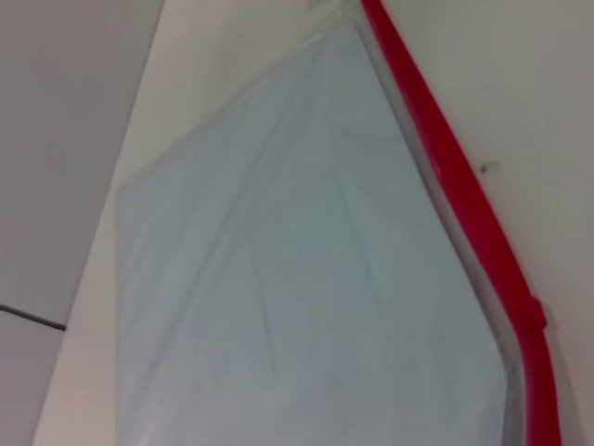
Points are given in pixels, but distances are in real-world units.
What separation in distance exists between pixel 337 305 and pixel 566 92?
12.9 cm

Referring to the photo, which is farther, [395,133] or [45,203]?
[45,203]

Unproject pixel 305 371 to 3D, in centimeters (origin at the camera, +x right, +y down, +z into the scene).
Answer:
(0.7, 6.4, 24.8)

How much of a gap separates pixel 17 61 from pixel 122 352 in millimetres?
206

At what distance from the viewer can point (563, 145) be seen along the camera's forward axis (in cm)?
22.0

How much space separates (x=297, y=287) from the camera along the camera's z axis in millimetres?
273

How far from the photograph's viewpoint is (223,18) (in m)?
0.45

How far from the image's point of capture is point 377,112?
0.29 metres

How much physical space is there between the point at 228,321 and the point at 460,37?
184mm

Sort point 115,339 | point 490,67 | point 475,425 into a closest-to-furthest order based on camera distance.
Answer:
point 475,425 < point 490,67 < point 115,339

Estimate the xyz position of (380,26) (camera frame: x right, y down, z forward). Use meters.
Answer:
(0.051, -0.112, 0.321)

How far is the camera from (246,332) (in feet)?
0.92

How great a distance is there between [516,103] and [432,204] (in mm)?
55

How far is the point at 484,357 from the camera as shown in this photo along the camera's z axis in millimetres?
202

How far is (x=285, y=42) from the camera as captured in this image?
376 millimetres

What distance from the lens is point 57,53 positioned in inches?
16.09

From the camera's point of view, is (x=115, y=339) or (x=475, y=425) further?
(x=115, y=339)

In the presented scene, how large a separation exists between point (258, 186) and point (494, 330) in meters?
0.17

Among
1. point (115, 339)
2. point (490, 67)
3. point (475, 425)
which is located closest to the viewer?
point (475, 425)

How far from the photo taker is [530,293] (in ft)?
0.67

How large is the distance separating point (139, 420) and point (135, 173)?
19.3 centimetres

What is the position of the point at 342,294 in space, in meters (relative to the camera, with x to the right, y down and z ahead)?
(0.023, 0.031, 0.254)

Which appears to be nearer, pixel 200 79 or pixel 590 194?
pixel 590 194
